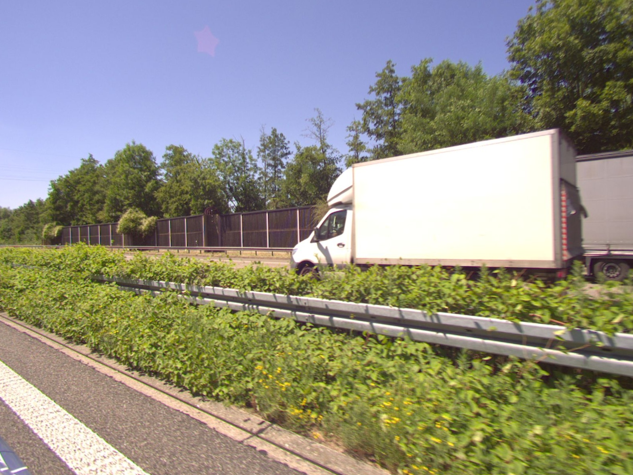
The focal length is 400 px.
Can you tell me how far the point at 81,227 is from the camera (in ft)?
225

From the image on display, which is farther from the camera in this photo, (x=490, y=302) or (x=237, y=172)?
(x=237, y=172)

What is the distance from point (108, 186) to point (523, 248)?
6569 centimetres

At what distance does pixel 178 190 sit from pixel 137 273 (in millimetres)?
41537

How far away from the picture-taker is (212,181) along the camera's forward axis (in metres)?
38.7

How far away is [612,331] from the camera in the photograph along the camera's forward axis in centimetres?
293

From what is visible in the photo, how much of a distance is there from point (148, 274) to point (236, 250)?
2684 centimetres

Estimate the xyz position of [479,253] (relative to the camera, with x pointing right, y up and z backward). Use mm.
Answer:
(3116, -290, -7776)

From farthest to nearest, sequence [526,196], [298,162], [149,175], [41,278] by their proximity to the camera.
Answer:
[149,175] > [298,162] > [41,278] > [526,196]

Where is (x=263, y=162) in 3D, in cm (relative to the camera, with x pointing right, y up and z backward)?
(-616, 832, -4493)

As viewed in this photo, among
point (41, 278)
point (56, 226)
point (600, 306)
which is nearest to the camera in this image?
point (600, 306)

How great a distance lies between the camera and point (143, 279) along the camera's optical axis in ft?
24.6

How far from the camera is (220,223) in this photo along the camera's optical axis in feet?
131

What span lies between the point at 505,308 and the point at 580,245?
4112 millimetres

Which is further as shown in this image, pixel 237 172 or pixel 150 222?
pixel 150 222

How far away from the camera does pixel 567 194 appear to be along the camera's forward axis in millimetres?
6844

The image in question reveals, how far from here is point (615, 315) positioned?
3059 mm

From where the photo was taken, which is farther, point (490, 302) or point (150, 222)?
point (150, 222)

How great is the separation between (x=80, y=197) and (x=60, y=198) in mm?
12112

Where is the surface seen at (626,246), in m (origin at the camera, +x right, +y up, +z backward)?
(4.80, -0.13, -6.37)

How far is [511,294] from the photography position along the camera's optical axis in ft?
11.9

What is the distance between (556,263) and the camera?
6.95 meters

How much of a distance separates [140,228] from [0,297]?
4188cm
